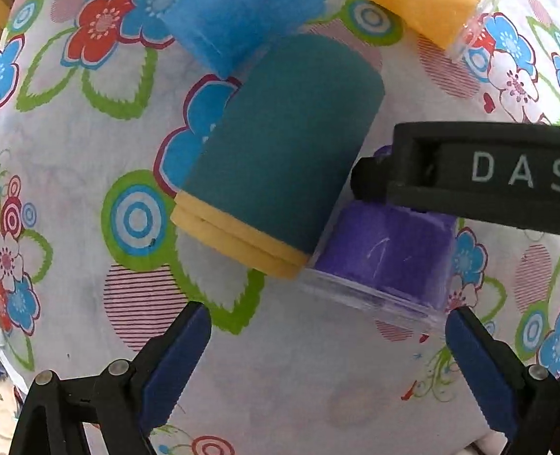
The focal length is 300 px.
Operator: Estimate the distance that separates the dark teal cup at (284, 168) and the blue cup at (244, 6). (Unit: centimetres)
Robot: Roughly 8.3 cm
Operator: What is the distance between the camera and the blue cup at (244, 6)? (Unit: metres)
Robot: Roughly 0.114 m
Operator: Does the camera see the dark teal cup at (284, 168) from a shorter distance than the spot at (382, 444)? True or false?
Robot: True
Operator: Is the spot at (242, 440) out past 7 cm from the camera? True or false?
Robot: True
